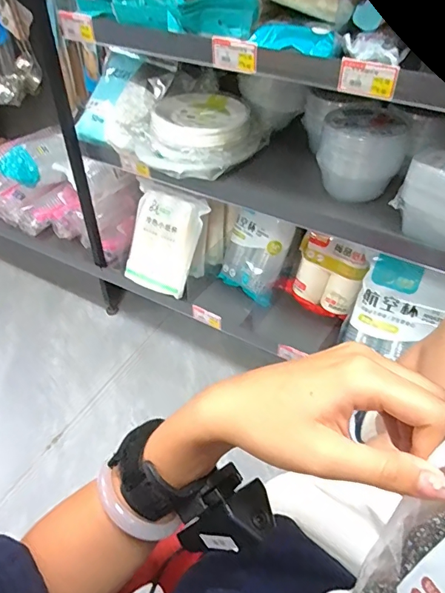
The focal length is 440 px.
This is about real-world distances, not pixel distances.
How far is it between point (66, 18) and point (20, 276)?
72.3 centimetres

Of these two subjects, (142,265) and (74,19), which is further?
(142,265)

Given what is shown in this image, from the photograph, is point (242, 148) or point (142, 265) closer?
point (242, 148)

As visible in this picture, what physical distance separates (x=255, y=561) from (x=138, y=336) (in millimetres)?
756

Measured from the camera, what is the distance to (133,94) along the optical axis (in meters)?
0.845

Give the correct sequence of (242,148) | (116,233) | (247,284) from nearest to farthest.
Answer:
1. (242,148)
2. (247,284)
3. (116,233)

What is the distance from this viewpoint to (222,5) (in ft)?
2.064

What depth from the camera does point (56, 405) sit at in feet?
3.161

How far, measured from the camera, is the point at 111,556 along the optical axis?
29.1cm

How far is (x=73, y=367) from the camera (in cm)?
103.5

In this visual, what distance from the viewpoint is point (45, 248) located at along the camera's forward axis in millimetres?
1176

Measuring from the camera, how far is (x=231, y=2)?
62.2cm

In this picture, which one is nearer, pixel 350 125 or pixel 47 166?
pixel 350 125

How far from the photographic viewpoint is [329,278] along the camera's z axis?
915mm

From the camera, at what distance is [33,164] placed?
105.3 cm

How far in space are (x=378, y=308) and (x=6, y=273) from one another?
100.5cm

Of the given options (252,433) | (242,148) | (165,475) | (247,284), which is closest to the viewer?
(252,433)

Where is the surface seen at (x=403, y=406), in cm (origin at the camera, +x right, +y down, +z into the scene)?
(8.1, 5.0, 19.9)

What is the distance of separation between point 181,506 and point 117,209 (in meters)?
0.911

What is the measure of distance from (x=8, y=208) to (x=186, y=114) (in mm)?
551

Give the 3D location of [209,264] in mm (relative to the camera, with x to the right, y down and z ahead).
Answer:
(-31, -76, 1054)

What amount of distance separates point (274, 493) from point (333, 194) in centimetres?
50.0

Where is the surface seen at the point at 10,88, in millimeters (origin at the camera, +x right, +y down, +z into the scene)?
(-566, -556, 1184)
